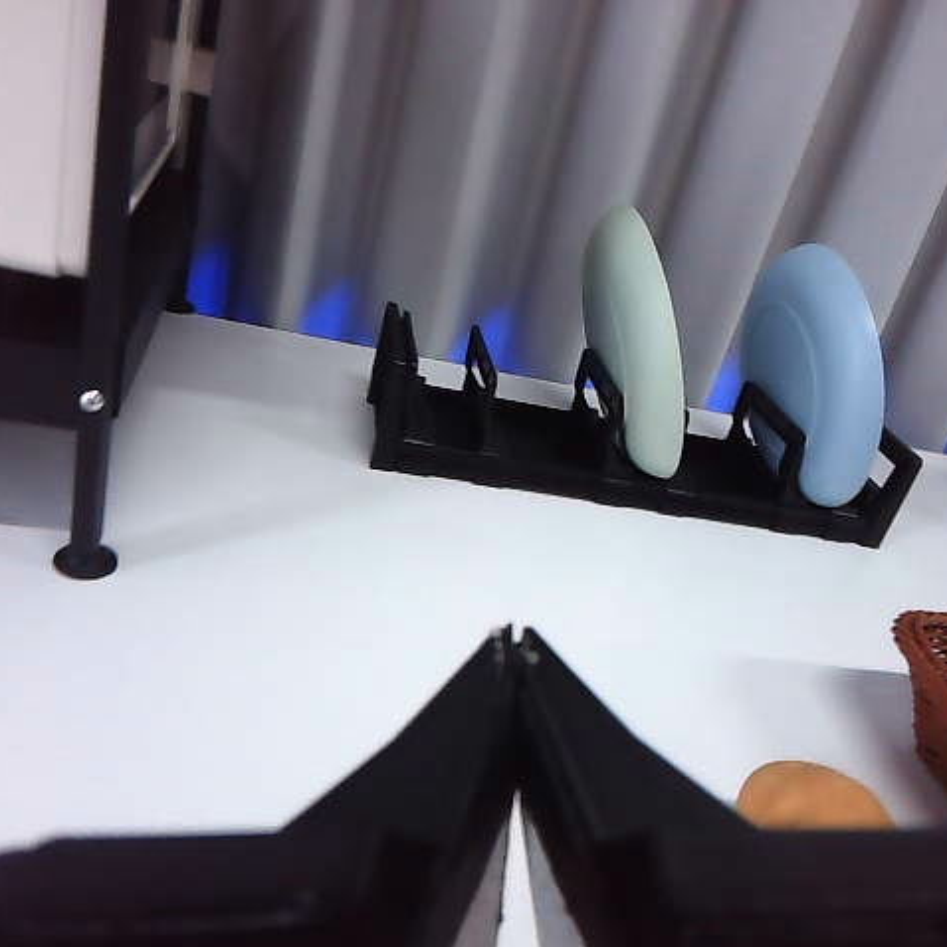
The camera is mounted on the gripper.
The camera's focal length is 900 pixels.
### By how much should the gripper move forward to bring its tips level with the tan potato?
174 mm

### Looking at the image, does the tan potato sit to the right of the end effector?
yes

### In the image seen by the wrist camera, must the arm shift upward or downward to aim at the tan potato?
down

